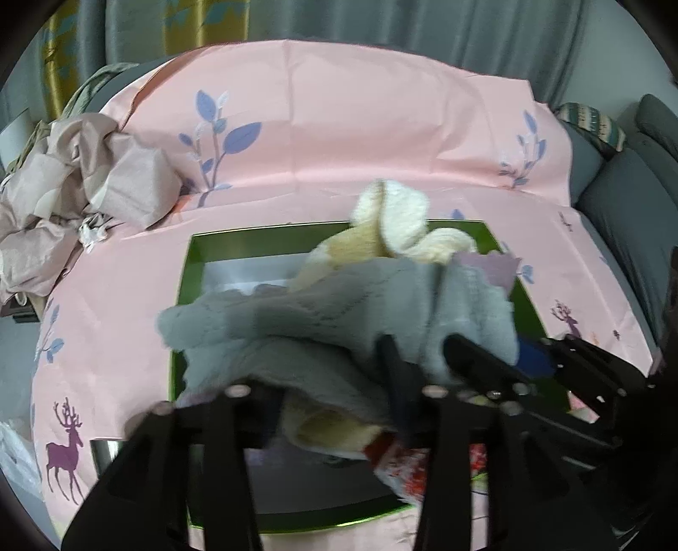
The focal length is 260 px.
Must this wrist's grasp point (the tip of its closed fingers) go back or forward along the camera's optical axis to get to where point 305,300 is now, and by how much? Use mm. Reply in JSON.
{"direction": "back", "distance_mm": 21}

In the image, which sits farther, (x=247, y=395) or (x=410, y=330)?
(x=410, y=330)

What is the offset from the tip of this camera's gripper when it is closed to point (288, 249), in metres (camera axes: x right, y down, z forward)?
(-0.041, -0.057, 0.074)

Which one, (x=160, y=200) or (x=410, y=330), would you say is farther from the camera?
(x=160, y=200)

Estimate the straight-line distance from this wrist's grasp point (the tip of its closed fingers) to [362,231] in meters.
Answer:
0.079

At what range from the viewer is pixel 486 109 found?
1.153 ft

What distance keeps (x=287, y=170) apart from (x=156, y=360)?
302 mm

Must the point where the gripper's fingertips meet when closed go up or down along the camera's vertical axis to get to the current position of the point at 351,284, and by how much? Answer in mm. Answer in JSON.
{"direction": "up", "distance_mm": 32}

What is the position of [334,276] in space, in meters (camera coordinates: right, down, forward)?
(-0.003, 0.000, 0.122)

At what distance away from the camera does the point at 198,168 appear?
1.022 feet

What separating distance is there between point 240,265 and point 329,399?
0.150 metres

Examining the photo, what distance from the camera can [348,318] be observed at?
0.362 feet

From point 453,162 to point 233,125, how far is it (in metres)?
0.361

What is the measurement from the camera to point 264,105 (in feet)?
0.907

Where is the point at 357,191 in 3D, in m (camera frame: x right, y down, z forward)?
(0.024, -0.119, 0.347)

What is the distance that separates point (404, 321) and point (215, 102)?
34.3cm

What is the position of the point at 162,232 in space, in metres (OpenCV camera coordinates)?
(-0.206, -0.052, 0.249)

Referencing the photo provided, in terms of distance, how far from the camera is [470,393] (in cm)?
9.7

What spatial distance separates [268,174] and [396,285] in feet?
1.010

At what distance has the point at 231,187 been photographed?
1.120ft

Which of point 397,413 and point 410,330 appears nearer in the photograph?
point 397,413

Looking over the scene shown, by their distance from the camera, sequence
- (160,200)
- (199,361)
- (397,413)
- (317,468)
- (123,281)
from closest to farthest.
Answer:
(397,413)
(199,361)
(317,468)
(123,281)
(160,200)

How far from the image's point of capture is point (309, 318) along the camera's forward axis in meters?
0.107

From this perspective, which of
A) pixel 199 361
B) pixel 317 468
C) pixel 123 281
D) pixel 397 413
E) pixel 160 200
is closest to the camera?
pixel 397 413

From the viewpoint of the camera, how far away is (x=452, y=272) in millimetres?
113

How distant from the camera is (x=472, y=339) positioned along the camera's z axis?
0.107 metres

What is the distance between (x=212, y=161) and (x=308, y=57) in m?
0.201
